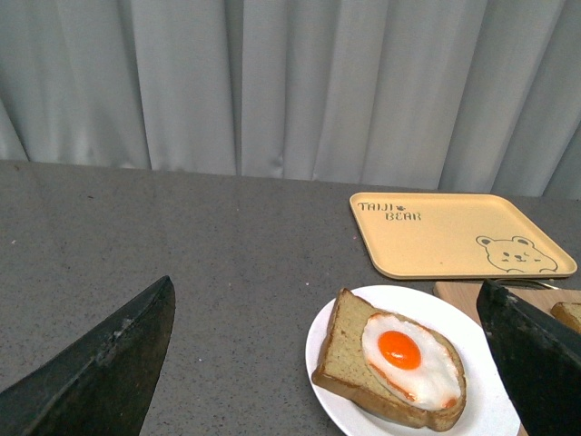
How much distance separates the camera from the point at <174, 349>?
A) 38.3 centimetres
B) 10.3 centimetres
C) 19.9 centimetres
A
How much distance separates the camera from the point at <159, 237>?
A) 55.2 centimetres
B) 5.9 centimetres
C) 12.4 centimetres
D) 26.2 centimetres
A
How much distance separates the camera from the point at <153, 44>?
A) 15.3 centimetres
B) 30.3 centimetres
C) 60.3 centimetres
C
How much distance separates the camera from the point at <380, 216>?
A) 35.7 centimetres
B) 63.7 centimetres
B
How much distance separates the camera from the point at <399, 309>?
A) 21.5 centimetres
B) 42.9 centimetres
B
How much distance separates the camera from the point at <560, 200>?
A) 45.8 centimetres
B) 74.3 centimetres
B
